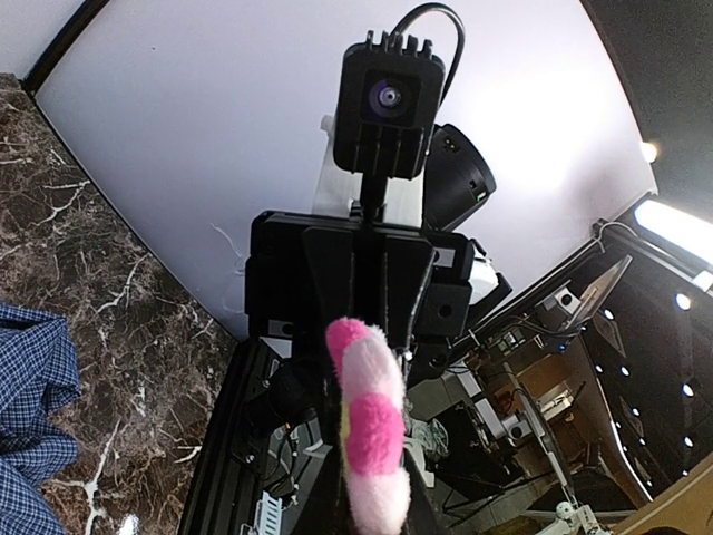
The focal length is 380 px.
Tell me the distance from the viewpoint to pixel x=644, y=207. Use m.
0.600
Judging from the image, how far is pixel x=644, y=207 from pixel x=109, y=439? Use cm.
94.8
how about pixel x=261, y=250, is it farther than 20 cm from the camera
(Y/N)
N
